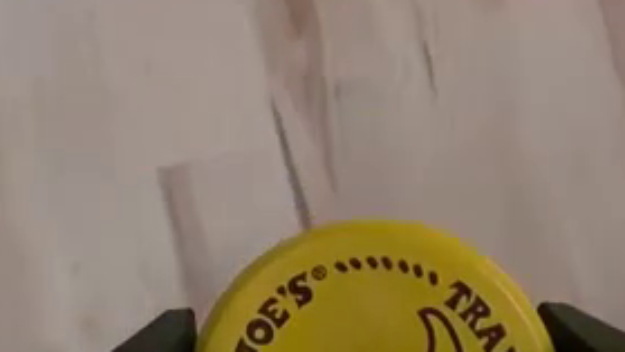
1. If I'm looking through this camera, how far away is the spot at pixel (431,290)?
9.3 cm
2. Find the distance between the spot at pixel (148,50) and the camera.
25.5 cm
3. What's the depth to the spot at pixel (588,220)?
25.0 cm
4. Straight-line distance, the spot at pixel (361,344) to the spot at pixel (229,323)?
1.7 cm
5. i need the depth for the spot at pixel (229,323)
9.3 cm
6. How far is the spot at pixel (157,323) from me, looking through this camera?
9.8 cm
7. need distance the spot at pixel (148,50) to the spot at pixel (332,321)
18.3 cm
